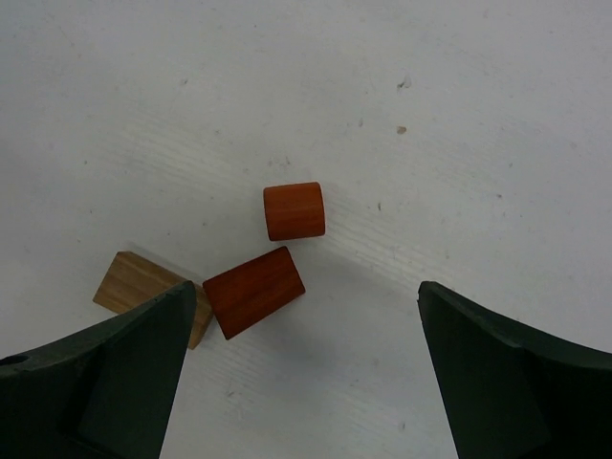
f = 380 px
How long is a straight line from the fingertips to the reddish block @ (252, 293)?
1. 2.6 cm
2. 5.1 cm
2. 5.1 cm
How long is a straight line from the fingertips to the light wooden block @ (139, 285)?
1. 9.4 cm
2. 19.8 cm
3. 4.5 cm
1. 9.4 cm
